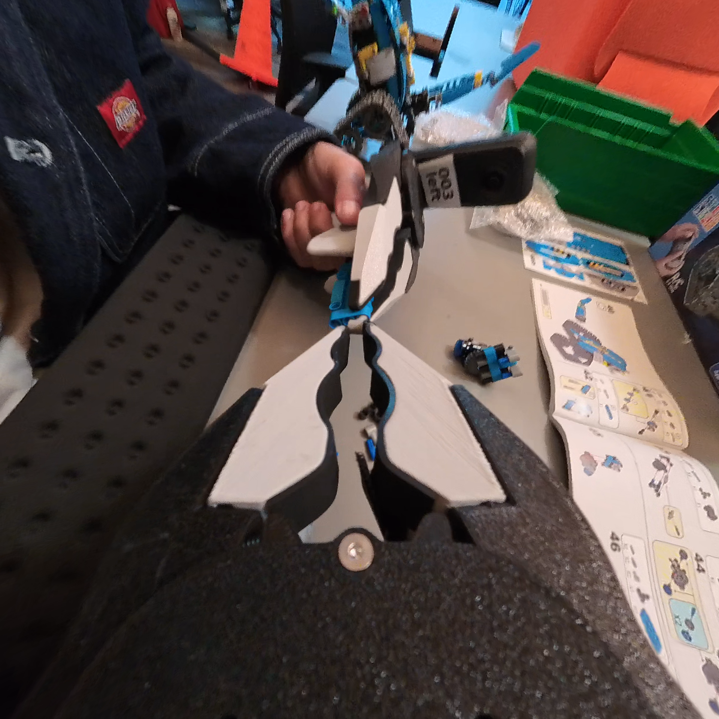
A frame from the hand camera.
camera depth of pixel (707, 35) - 44.1 cm
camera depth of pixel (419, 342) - 29.2 cm
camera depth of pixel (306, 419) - 8.3 cm
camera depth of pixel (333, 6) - 32.9 cm
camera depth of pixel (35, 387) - 18.3 cm
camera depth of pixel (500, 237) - 41.0 cm
